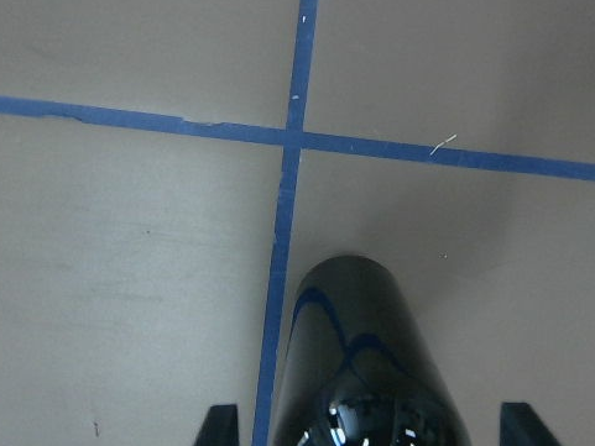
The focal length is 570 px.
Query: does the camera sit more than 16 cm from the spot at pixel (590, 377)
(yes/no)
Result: yes
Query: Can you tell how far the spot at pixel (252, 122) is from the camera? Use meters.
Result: That's 0.331 m.
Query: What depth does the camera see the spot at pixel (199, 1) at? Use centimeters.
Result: The depth is 32.0 cm.
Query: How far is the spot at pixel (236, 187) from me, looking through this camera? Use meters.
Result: Approximately 0.338 m.
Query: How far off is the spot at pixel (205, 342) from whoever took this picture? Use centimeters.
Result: The camera is 35.5 cm from the spot at pixel (205, 342).
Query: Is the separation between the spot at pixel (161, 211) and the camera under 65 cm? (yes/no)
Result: yes
